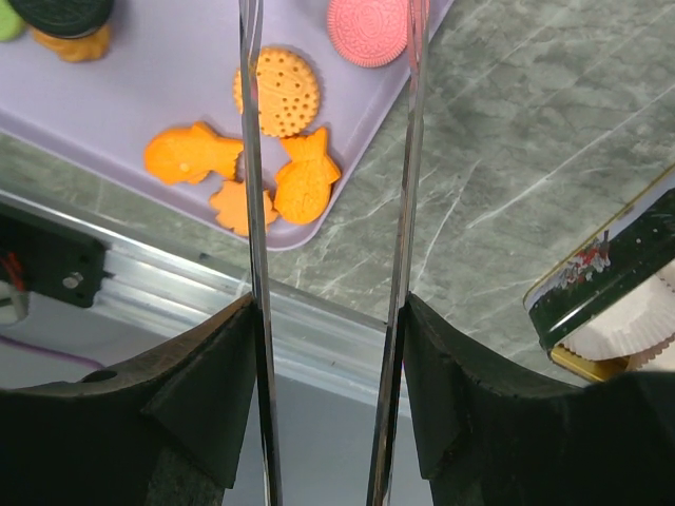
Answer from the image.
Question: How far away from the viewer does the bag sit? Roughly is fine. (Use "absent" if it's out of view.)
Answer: absent

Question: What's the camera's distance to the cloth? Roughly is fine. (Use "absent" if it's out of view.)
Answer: absent

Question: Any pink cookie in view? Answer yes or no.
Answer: yes

